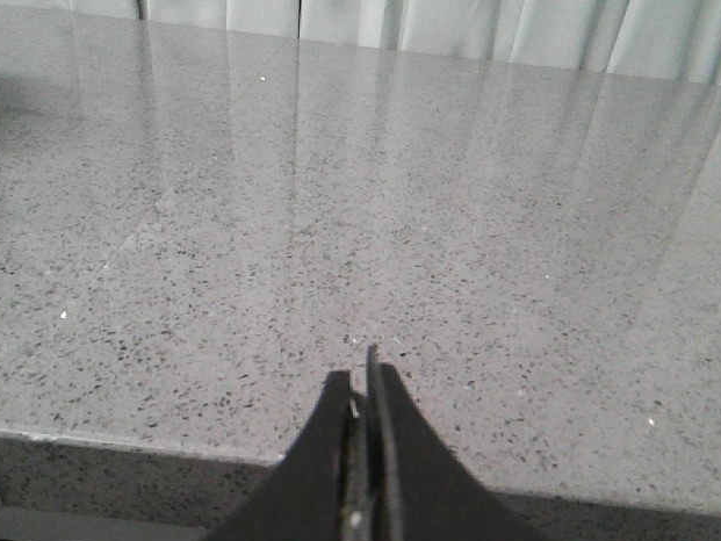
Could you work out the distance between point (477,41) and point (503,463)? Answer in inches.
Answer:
25.0 inches
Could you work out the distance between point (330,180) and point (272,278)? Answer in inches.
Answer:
4.6 inches
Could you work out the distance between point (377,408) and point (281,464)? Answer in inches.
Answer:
0.8 inches
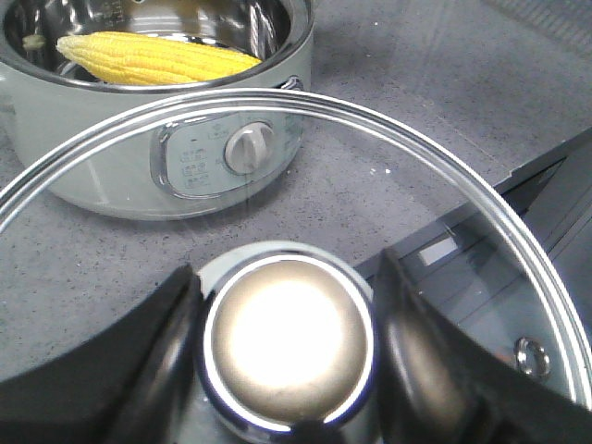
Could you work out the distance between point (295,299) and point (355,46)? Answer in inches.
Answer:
20.9 inches
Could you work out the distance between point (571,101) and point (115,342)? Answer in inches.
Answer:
23.6 inches
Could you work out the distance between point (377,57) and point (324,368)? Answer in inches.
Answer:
20.8 inches
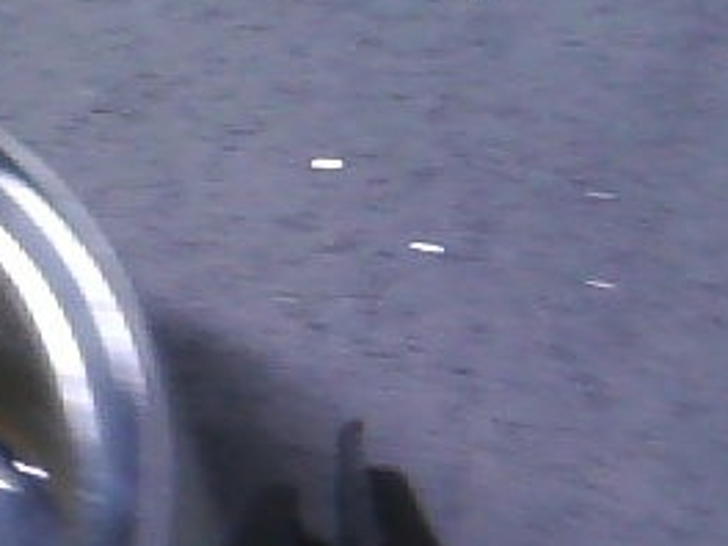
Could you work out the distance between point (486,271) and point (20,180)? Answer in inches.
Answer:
7.3 inches
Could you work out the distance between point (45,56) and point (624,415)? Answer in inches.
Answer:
9.0 inches
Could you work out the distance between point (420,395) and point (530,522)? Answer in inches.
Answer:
1.8 inches
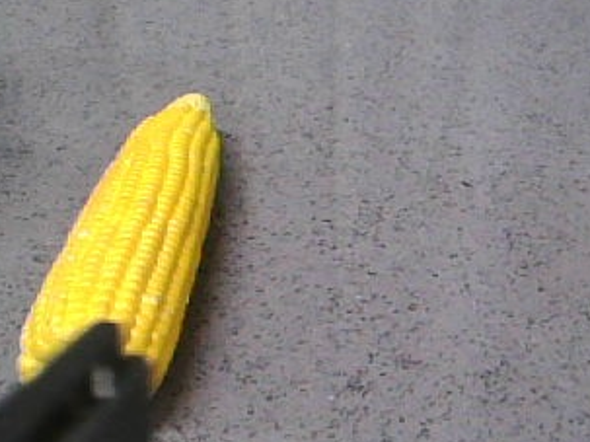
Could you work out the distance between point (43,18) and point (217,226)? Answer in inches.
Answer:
9.3 inches
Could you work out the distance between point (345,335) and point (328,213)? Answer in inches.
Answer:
3.0 inches
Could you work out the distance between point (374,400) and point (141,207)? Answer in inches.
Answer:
4.4 inches
